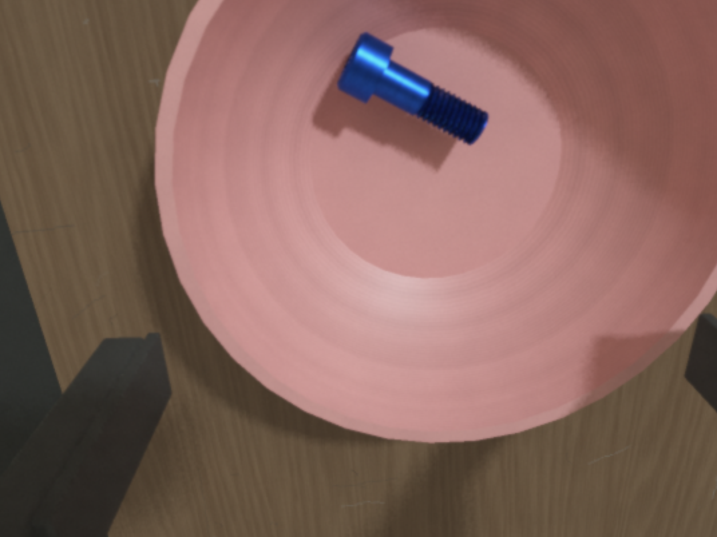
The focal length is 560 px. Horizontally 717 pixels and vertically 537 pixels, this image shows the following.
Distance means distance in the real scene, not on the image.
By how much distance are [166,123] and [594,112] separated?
0.294 feet

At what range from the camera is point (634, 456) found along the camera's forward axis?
0.563 ft

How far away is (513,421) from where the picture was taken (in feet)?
0.403

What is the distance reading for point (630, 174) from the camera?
0.123 metres

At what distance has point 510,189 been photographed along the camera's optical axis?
13.3 centimetres

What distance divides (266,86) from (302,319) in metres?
0.051

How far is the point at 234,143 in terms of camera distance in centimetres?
11.3

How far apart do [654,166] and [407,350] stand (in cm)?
6.8

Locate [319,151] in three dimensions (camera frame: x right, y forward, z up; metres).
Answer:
(-0.009, 0.128, 0.027)

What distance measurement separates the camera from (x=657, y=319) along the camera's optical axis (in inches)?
4.65

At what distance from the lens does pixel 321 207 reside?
0.437ft

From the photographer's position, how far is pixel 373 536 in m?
0.180

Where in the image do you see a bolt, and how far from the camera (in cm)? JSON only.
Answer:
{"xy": [407, 90], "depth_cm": 11.1}

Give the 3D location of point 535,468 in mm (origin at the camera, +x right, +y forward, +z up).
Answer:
(54, 172, -61)

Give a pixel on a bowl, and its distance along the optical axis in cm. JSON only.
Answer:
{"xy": [432, 229], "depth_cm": 13.6}

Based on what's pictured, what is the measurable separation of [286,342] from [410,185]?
4.6 cm
